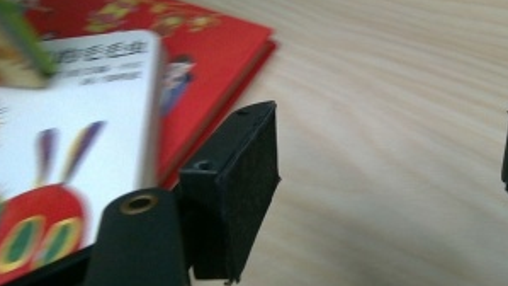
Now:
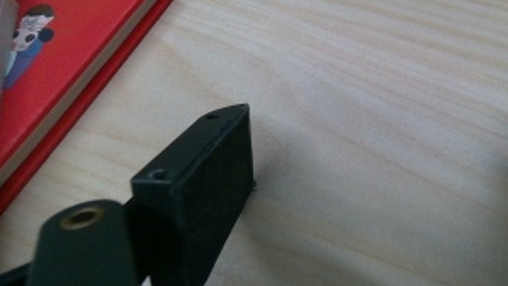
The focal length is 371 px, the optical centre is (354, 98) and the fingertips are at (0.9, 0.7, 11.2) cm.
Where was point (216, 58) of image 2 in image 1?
[308, 102]
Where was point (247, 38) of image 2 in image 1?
[331, 87]
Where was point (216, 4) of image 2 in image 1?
[306, 59]
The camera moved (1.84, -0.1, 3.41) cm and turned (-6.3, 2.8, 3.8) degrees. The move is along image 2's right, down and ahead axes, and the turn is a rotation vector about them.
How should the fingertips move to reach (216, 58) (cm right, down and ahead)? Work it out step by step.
Match in image 1: (308, 102)
Lens distortion: small
With the camera's turn undone = (308, 102) rotated by (6.3, -2.8, -3.8) degrees = (288, 65)
Shift in x = 288 - 216 = 72 px
Pixels from centre = 288 - 354 = -66 px
Depth = (focal length * move right - pixels from centre * move ahead) / shift = (371 * 1.84 - (-66) * 3.41) / 72 = (682.64 - (-225.06)) / 72 = 907.7 / 72 = 12.6 cm
Right of the camera = (x - centre x) * depth / focal length = (216 - 354) * 12.6 / 371 = -4.7 cm
Down from the camera = (y - centre y) * depth / focal length = (58 - 98) * 12.6 / 371 = -1.4 cm
From the fingertips = (right, down, depth) - fingertips = (-4.7, -1.4, 12.6) - (0.9, 0.7, 11.2) = (-5.6, -2.1, 1.4) cm
Would closing now pinch that exact spot? no
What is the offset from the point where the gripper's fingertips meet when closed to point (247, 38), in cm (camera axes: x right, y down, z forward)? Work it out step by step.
Match in image 1: (331, 87)
Lens distortion: small
With the camera's turn undone = (331, 87) rotated by (6.3, -2.8, -3.8) degrees = (310, 48)
Shift in x = 310 - 247 = 63 px
Pixels from centre = 310 - 354 = -44 px
Depth = (focal length * move right - pixels from centre * move ahead) / shift = (371 * 1.84 - (-44) * 3.41) / 63 = (682.64 - (-150.04)) / 63 = 832.68 / 63 = 13.2 cm
Right of the camera = (x - centre x) * depth / focal length = (247 - 354) * 13.2 / 371 = -3.8 cm
Down from the camera = (y - centre y) * depth / focal length = (38 - 98) * 13.2 / 371 = -2.1 cm
From the fingertips = (right, down, depth) - fingertips = (-3.8, -2.1, 13.2) - (0.9, 0.7, 11.2) = (-4.7, -2.8, 2.0) cm
Would closing now pinch that exact spot? no
